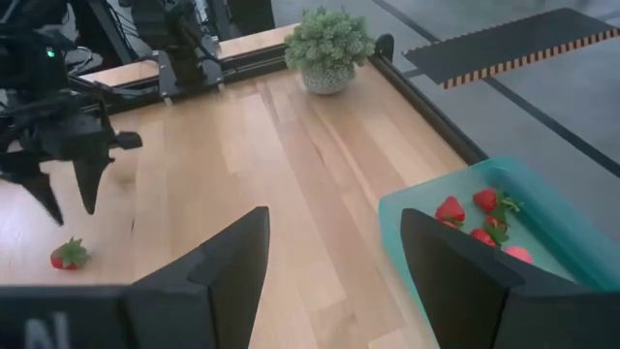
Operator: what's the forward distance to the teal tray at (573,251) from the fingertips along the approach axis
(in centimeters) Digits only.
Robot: 18.9
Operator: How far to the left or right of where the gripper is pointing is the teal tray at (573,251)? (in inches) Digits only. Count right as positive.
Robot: +10.8
